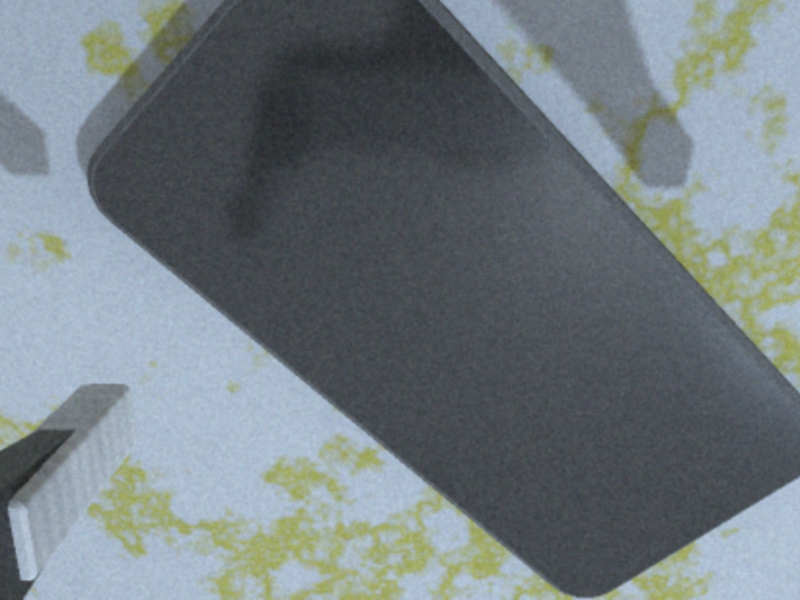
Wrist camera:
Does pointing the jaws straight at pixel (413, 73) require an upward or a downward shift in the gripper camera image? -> Up.
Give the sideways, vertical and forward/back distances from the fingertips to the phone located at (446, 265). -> 1 cm to the left, 1 cm up and 3 cm forward.
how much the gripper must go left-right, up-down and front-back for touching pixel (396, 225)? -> 2 cm to the left, 2 cm up and 3 cm forward.
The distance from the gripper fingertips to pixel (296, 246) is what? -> About 5 cm.
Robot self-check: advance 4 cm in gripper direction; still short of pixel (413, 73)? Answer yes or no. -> No.
